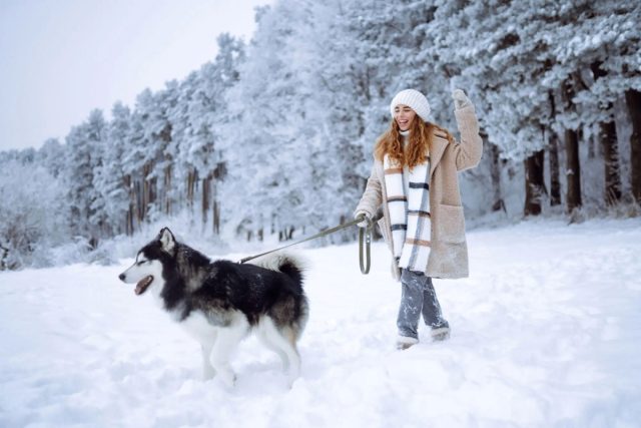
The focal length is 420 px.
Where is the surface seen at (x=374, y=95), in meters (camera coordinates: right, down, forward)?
(1.87, -4.13, 14.79)

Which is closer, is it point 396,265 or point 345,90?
point 396,265

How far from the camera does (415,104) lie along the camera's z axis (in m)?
3.59

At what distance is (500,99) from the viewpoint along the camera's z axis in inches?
484

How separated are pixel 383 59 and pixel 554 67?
5.38 m

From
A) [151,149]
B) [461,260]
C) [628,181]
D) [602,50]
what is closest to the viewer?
[461,260]

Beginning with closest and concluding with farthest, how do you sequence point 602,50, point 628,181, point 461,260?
point 461,260 → point 602,50 → point 628,181

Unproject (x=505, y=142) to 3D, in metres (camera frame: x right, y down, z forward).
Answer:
(5.53, -2.13, 12.66)

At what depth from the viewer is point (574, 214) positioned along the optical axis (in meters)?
12.4

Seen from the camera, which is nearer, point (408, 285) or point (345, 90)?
point (408, 285)

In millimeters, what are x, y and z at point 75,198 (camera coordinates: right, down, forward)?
(-25746, -1580, 44469)

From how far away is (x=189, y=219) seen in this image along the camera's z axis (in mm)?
20828

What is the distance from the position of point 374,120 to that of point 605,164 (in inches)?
289

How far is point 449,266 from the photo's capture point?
3.57 m

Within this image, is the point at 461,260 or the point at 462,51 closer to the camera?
the point at 461,260

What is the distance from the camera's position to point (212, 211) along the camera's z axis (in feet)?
123

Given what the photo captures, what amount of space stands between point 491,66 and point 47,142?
2492 inches

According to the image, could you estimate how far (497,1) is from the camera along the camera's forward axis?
12.2 m

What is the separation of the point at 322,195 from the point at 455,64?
6.38 m

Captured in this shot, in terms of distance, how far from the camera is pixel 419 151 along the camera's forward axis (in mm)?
3568

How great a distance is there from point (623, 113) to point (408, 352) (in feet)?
59.0

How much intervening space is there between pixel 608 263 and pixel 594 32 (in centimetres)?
648

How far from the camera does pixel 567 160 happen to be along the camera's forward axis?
44.3 ft
